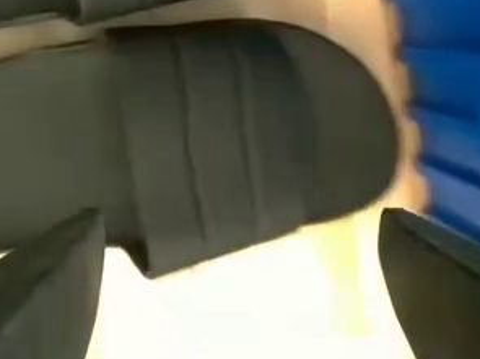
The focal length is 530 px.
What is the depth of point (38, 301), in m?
0.069
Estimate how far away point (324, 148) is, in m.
0.269
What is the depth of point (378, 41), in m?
0.278
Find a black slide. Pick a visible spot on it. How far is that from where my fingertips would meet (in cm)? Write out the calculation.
Where the fingertips would meet: pixel (256, 228), depth ≈ 10.9 cm
Black slide: pixel (205, 129), depth ≈ 22.8 cm
Forward = object depth - fingertip depth = 22.8 - 10.9 = 11.9 cm
Right of the fingertips ≈ -1.0 cm
Down from the fingertips ≈ -2.3 cm
Distance = sqrt(forward^2 + right^2 + down^2) = sqrt(11.9^2 + (-1.0)^2 + (-2.3)^2) = 12.2 cm
